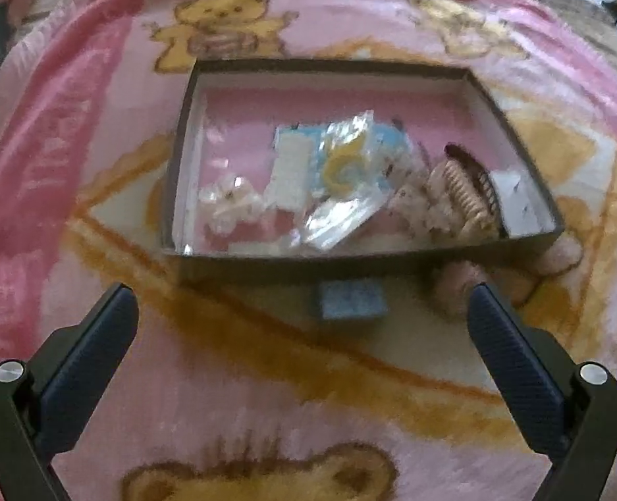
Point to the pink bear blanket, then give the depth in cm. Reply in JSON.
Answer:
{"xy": [274, 417], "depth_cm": 22.4}

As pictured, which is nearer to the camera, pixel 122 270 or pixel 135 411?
pixel 135 411

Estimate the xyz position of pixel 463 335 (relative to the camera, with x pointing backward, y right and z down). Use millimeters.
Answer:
(-264, 107, 62)

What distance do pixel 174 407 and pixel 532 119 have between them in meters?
0.469

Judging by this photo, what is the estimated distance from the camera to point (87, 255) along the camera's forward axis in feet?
0.895

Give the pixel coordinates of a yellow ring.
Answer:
(345, 174)

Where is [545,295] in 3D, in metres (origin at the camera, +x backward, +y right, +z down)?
(-0.287, 0.190, 0.044)

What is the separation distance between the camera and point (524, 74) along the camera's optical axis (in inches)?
18.72

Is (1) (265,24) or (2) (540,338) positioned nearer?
(2) (540,338)

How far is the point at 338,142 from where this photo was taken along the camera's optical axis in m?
0.322

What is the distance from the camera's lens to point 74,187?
0.305 meters

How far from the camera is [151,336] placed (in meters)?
0.246

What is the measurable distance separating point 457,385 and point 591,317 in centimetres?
14.3

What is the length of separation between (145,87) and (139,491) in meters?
0.374

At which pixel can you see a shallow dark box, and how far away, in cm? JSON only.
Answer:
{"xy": [367, 268], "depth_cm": 26.3}

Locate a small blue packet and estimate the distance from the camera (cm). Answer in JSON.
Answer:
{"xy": [351, 301], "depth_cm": 24.7}

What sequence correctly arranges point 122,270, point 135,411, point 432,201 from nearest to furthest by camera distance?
point 135,411 < point 122,270 < point 432,201

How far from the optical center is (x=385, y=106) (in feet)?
1.295

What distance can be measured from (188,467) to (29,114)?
37.8 cm

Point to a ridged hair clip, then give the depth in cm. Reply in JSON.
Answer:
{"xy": [465, 196], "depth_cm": 29.1}

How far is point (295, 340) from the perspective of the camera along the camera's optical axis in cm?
25.5

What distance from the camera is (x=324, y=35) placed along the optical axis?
468 mm
